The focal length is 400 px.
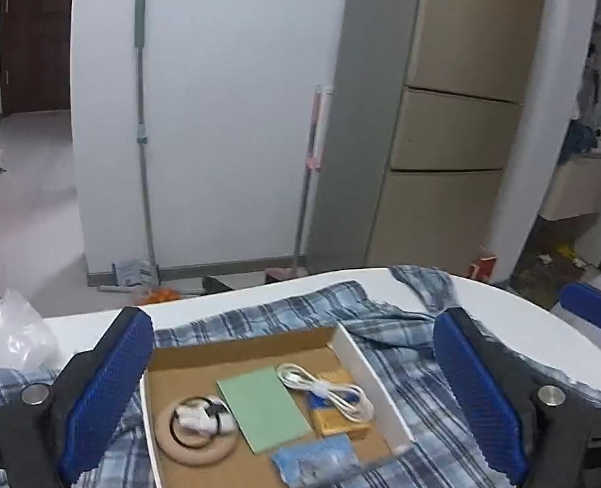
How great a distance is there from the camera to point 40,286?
1.472m

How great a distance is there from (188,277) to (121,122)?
71.3 centimetres

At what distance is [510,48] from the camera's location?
102.5cm

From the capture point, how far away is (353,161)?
1.342 m

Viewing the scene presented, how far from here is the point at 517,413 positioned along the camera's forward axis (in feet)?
0.234

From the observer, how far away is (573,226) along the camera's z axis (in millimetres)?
2354

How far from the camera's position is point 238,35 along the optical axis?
1208 millimetres

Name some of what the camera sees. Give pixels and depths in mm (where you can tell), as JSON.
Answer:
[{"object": "blue tissue pack", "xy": [317, 458], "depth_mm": 336}, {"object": "clear plastic bag", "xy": [6, 336]}, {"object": "green card", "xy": [265, 406], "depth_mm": 406}, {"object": "shallow cardboard box", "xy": [368, 386], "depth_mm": 425}, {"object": "fridge", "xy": [452, 55], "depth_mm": 976}, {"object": "wooden ring", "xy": [196, 431]}]

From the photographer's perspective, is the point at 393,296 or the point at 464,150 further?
the point at 464,150

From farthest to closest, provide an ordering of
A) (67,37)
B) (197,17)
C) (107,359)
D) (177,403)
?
(67,37), (197,17), (177,403), (107,359)

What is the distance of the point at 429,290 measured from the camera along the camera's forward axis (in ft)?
1.997

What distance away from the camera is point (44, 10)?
104.58 inches

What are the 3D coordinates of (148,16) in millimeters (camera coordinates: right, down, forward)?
(-485, -715, 1063)

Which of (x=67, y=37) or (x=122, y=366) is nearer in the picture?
(x=122, y=366)

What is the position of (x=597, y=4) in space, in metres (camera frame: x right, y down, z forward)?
(1.914, -1.447, 1.681)

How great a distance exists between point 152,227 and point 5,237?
0.969 meters

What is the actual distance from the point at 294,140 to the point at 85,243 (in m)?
0.923

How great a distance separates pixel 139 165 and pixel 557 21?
1692 millimetres
